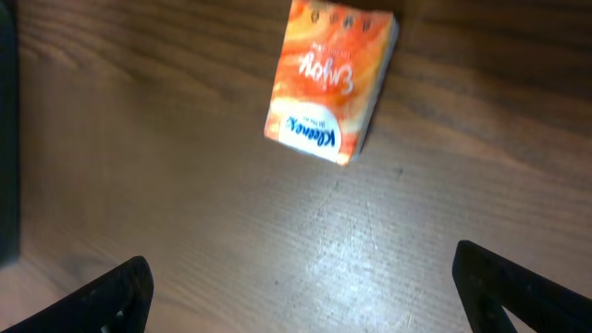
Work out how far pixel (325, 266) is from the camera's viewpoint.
0.200 meters
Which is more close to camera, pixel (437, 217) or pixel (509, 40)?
pixel (509, 40)
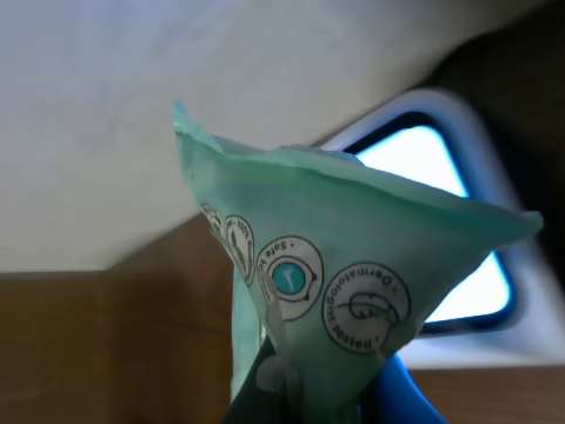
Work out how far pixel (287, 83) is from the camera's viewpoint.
0.230 meters
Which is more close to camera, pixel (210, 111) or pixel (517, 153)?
pixel (517, 153)
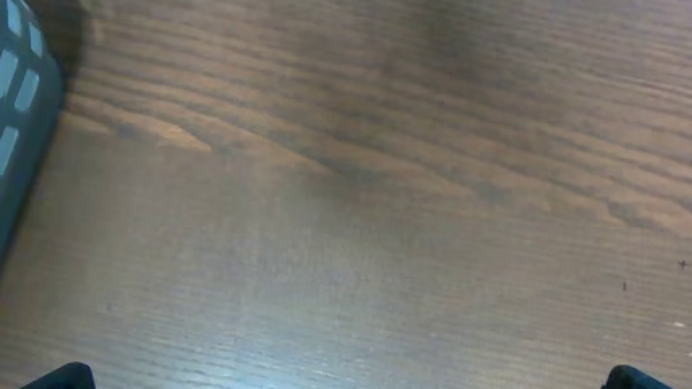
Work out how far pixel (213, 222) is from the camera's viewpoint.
0.318 meters
